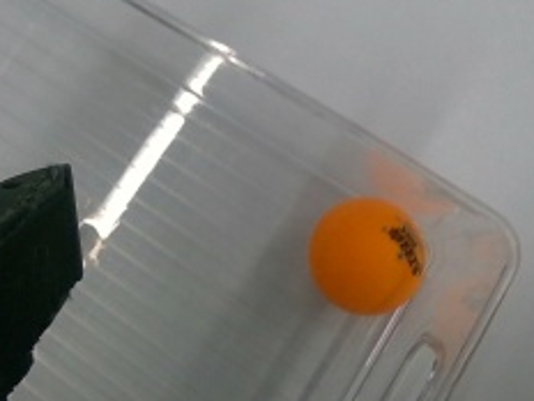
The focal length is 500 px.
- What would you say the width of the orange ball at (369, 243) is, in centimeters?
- About 3.9 cm.
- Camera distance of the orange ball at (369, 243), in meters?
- About 0.168 m.
